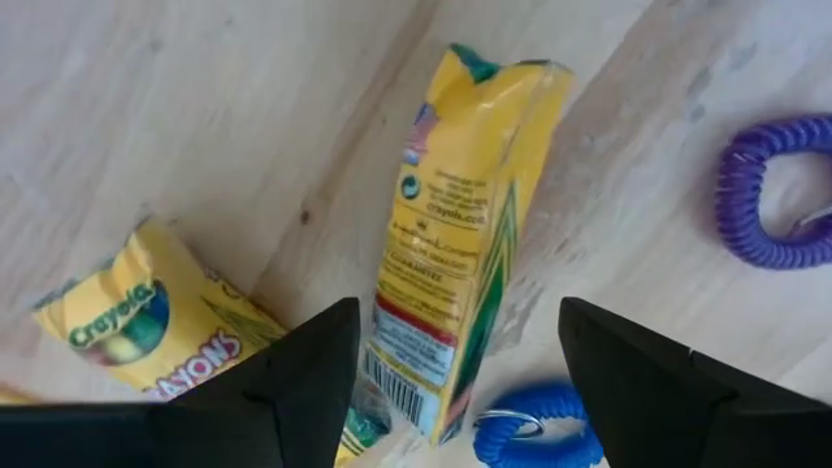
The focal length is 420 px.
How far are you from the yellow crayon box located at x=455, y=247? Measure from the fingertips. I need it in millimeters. 24 mm
